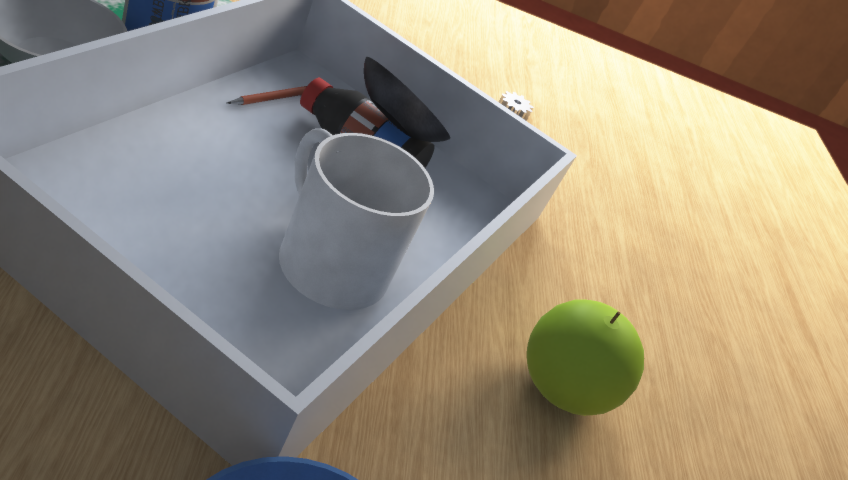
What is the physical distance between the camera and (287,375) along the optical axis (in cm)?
52.7

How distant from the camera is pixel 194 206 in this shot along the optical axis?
1.992 feet

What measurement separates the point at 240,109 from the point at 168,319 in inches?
12.38

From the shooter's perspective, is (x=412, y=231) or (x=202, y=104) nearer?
(x=412, y=231)

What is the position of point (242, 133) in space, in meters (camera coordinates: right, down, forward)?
(-0.152, -0.089, 0.692)

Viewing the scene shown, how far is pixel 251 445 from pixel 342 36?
457mm

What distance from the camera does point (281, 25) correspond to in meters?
0.77

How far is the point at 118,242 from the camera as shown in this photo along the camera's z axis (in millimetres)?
555

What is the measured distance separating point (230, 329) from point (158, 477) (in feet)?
0.37

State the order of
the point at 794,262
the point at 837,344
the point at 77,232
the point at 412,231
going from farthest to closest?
the point at 794,262 → the point at 837,344 → the point at 412,231 → the point at 77,232

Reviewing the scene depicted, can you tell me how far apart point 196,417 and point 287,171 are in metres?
0.26

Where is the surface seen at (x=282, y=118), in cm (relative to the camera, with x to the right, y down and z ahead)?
(-12.5, -10.7, 72.9)

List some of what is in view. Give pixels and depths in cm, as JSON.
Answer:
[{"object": "mug", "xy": [345, 233], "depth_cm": 54.2}, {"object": "pen", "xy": [268, 96], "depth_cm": 73.4}]

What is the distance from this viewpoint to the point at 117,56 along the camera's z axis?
604 millimetres

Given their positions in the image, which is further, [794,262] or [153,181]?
[794,262]

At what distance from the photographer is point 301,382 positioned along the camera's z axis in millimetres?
527

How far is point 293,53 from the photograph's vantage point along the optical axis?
2.675 ft

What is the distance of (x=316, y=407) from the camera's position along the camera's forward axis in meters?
0.45
